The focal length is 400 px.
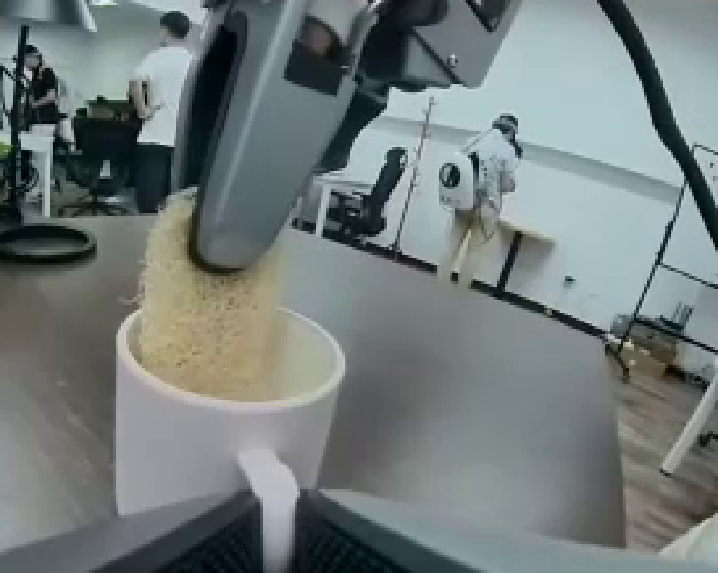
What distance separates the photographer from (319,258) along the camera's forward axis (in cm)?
65.5

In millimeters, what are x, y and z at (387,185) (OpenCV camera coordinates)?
(272, -904, 3563)

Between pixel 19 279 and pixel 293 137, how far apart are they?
371 millimetres

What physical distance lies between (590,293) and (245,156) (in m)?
3.879

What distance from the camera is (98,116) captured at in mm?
2979

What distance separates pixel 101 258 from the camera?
0.415 meters

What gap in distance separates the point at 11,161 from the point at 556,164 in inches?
149.14

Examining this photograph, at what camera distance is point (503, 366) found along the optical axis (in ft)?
1.366

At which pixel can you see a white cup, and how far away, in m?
[222,429], 0.115 m

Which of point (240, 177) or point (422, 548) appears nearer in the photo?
point (422, 548)

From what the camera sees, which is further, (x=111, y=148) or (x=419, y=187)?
(x=419, y=187)

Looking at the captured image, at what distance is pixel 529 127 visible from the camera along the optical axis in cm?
339.8

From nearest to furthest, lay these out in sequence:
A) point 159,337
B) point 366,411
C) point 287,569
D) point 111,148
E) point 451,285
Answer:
point 287,569 → point 159,337 → point 366,411 → point 451,285 → point 111,148

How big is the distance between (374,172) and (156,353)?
418.6 cm

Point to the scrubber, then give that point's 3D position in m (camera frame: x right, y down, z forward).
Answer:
(206, 316), at (-0.053, 0.011, 0.132)

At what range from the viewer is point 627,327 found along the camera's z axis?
9.491 feet

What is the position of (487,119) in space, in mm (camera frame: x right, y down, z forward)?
(1214, -1516, 3552)

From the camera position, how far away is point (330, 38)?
4.53 inches

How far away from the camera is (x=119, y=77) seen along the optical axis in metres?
3.823
